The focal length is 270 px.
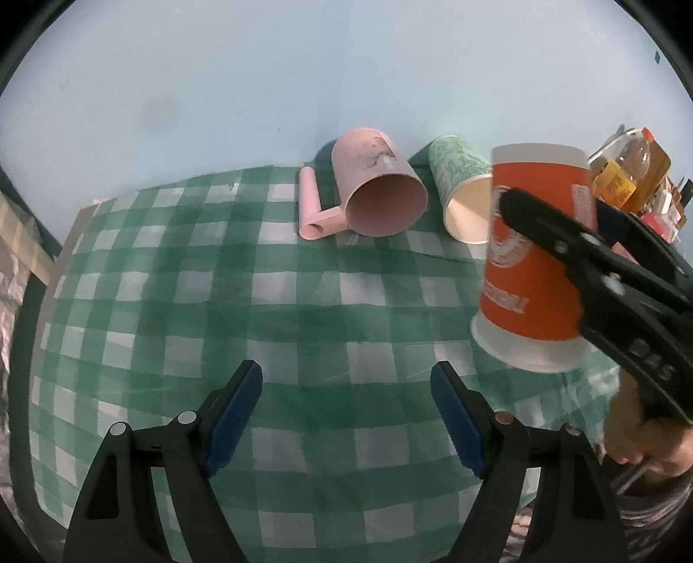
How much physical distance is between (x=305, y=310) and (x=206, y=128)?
0.738 feet

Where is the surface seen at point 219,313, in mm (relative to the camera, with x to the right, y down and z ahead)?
(-95, 16, 185)

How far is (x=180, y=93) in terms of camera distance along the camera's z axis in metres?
0.17

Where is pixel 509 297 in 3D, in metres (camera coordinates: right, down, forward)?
(0.081, 0.003, 0.114)

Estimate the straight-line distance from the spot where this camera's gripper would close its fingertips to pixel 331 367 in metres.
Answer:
0.05

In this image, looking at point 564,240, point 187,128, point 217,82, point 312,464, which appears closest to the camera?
point 564,240

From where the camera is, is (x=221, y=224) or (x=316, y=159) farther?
(x=316, y=159)

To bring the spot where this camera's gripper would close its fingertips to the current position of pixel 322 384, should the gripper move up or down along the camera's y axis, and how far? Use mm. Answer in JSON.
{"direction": "down", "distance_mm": 27}

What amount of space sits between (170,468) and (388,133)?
340mm

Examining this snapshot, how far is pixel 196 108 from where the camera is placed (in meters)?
0.19

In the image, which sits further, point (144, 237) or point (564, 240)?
point (144, 237)

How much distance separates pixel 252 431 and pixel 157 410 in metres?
0.07

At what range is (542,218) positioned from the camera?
82 millimetres

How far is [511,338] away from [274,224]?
0.21 meters

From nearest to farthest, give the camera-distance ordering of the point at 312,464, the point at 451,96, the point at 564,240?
the point at 564,240
the point at 312,464
the point at 451,96

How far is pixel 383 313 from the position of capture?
0.671 ft

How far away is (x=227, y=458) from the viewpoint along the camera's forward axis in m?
0.07

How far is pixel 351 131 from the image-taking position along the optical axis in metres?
0.23

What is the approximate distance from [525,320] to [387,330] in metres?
0.11

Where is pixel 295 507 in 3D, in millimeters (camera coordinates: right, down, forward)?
(-32, 137, 126)

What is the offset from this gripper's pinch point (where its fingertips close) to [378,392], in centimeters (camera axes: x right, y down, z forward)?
(2.3, 3.4, 4.2)

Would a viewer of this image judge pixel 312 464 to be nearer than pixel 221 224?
Yes

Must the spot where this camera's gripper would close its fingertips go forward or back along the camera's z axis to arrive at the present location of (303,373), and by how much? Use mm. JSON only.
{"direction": "forward", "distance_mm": 42}

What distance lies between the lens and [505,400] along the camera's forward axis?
0.18 meters

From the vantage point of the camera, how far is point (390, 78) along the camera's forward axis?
0.688ft

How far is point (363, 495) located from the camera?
5.33 inches

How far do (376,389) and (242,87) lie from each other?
11.67 inches
